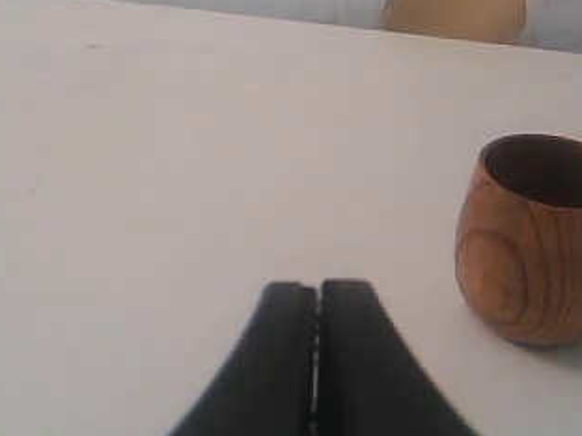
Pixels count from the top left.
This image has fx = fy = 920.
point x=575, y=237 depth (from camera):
31 centimeters
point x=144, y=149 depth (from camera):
46 centimeters
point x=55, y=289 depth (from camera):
37 centimeters
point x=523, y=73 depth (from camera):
56 centimeters
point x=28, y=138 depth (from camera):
46 centimeters
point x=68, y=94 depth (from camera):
51 centimeters
